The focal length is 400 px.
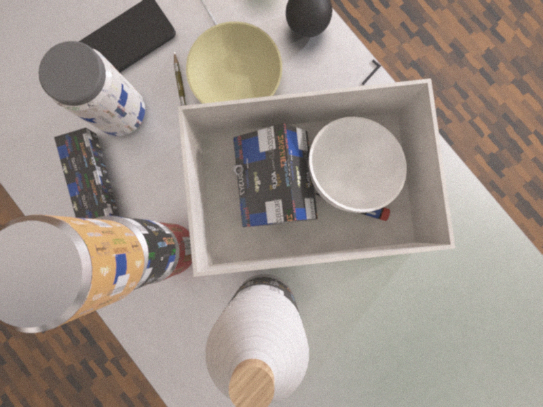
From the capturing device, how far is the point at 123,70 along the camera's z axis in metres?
0.597

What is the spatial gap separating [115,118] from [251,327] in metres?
0.349

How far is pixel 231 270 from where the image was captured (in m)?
0.456

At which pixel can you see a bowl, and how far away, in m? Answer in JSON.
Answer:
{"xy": [233, 64], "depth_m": 0.594}

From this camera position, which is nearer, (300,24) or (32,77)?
(300,24)

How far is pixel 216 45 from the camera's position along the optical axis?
58.9 centimetres

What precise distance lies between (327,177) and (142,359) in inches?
14.44

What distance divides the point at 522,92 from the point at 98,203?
52.67 inches

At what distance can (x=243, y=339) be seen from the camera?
0.302 m

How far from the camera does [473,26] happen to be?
1312 mm

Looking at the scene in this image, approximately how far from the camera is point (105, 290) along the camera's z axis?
0.280 metres

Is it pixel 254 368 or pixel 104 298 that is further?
pixel 104 298

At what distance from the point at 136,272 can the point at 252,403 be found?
0.146 metres

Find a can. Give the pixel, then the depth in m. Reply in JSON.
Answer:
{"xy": [64, 269], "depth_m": 0.249}

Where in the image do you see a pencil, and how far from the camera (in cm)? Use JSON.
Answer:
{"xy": [179, 81], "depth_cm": 58.8}

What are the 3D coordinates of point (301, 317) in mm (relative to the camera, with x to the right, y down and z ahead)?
(43, 163, 569)

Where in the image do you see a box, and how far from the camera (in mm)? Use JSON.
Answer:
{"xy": [275, 176], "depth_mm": 497}

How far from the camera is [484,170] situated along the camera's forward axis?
4.186 ft

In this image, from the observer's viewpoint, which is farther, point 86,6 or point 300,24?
point 86,6

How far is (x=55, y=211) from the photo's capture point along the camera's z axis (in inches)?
22.99

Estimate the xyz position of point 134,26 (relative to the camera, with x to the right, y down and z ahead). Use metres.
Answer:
(-0.205, -0.264, 0.596)
